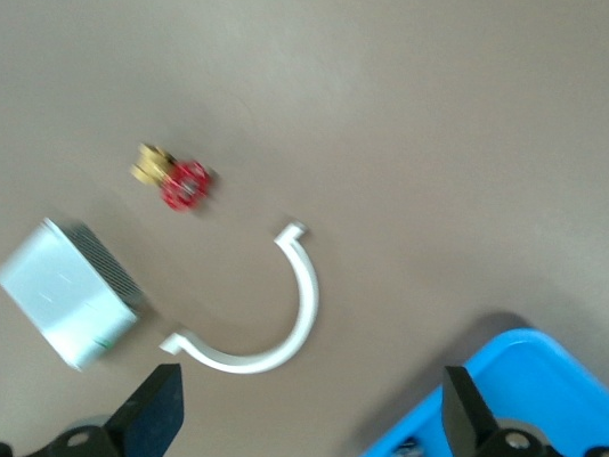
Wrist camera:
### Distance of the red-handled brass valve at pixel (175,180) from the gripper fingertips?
About 307 millimeters.

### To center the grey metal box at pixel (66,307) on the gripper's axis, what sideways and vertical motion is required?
275 millimeters left and 52 millimeters down.

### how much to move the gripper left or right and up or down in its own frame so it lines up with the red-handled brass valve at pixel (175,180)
146 millimeters left and 79 millimeters up.

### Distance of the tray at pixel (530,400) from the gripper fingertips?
About 358 millimeters.

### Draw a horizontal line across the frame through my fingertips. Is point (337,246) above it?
Yes.

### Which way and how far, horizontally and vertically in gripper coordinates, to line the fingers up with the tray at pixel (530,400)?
200 millimeters right and 139 millimeters down.

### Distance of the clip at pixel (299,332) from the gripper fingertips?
About 280 millimeters.

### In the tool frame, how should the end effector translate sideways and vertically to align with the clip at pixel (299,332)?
31 millimeters left and 71 millimeters down.

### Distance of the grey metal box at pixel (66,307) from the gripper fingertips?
About 402 millimeters.

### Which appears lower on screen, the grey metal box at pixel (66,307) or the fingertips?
The fingertips.

